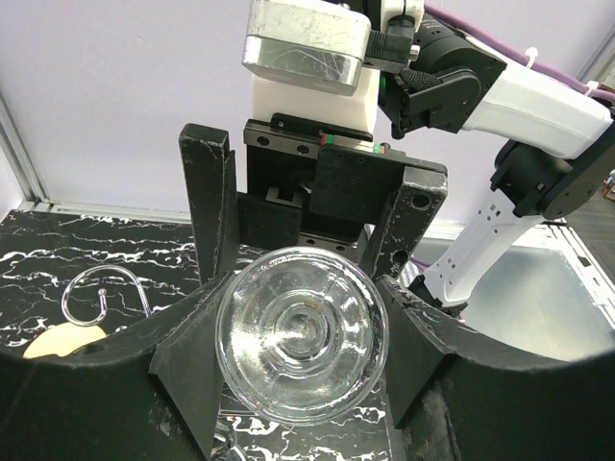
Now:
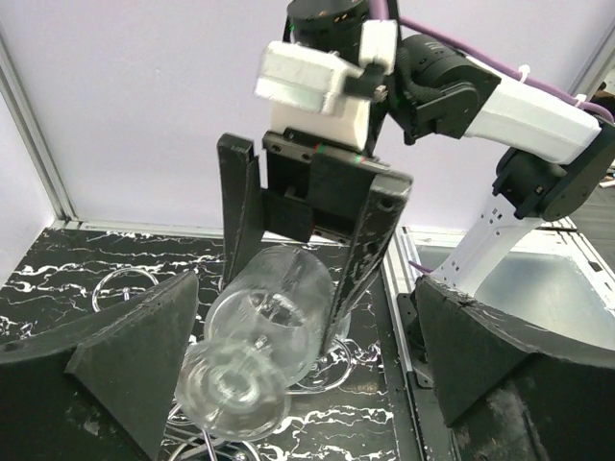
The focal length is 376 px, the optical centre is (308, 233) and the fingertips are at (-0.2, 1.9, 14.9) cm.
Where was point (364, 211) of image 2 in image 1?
[391, 213]
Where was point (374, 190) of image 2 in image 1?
[406, 186]
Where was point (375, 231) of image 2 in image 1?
[404, 237]
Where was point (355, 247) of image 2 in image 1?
[378, 257]
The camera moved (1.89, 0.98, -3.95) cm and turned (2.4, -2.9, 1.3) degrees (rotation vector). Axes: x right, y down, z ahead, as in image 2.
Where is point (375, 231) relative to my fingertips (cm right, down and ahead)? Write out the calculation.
Match in image 1: (404, 237)
Lens distortion: small
With the camera's turn undone = (404, 237) rotated by (-2.4, 2.9, -1.3) degrees = (425, 251)
Disparity in x = 425 - 375 = 50 px
Pixels from centre = 425 - 308 = 117 px
Depth = (focal length * move right - pixels from centre * move ahead) / disparity = (376 * 1.89 - 117 * (-3.95)) / 50 = (710.64 - (-462.15)) / 50 = 1172.79 / 50 = 23.5 cm
Right of the camera = (x - centre x) * depth / focal length = (375 - 308) * 23.5 / 376 = 4.2 cm
Down from the camera = (y - centre y) * depth / focal length = (231 - 233) * 23.5 / 376 = -0.1 cm
Offset = (right, down, depth) - fingertips = (4.2, -0.1, 23.5) - (-0.2, 1.9, 14.9) = (4.4, -2.0, 8.6) cm
Would closing now pinch that exact spot? no
